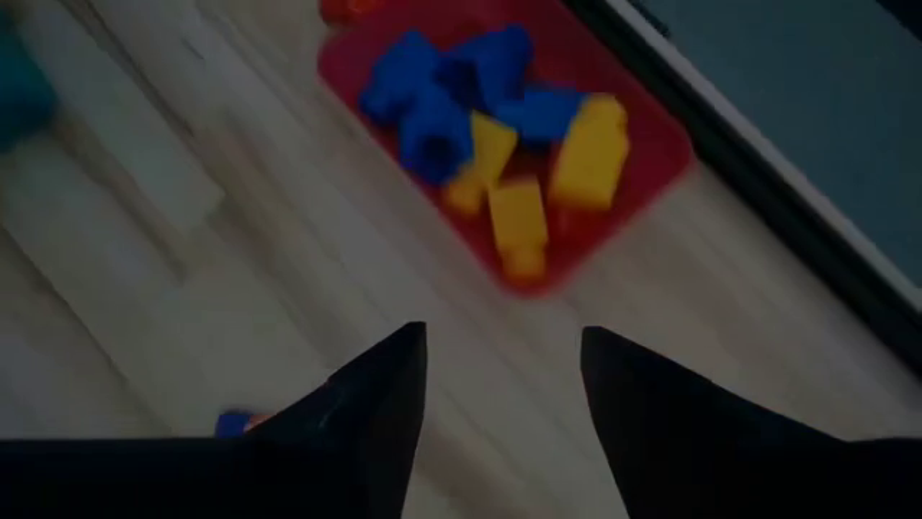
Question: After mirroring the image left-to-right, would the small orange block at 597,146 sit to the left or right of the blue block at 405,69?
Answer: Left

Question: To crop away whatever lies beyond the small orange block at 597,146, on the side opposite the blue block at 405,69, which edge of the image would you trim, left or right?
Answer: Right

